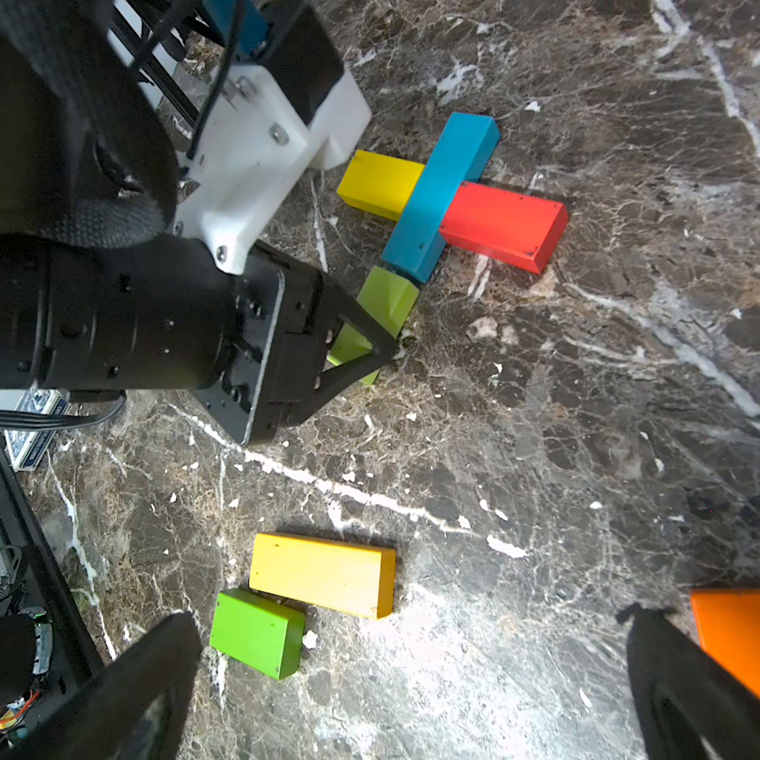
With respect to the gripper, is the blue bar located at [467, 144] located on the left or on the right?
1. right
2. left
1. right

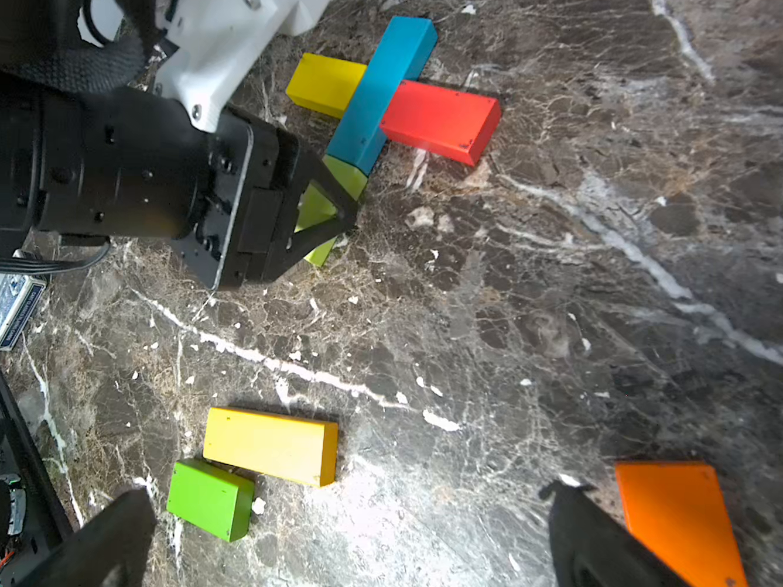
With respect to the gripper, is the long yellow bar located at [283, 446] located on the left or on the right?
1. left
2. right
1. left

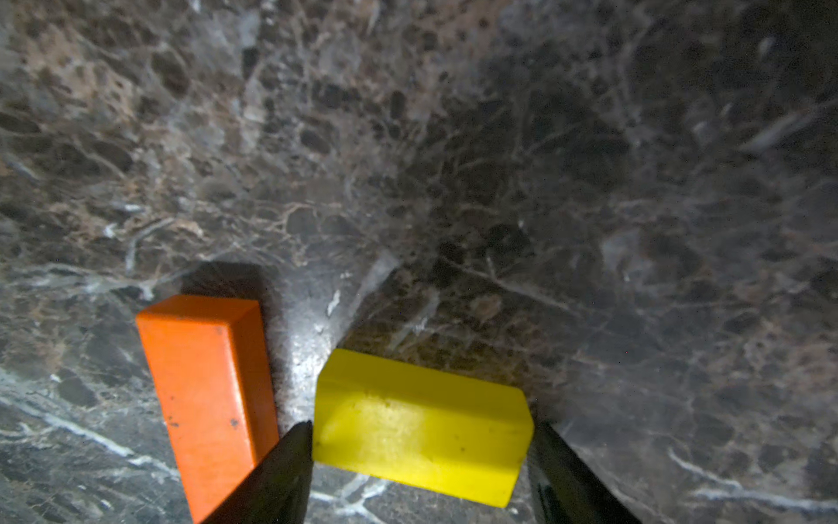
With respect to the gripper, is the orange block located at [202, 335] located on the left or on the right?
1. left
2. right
1. left

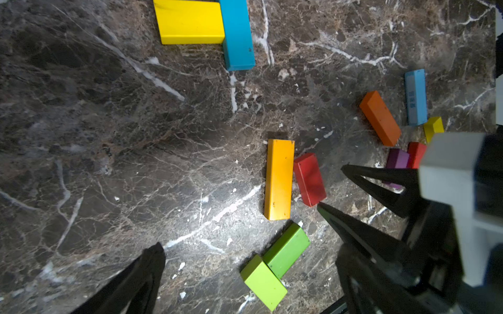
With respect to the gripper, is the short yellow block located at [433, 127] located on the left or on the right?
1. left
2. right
2. right

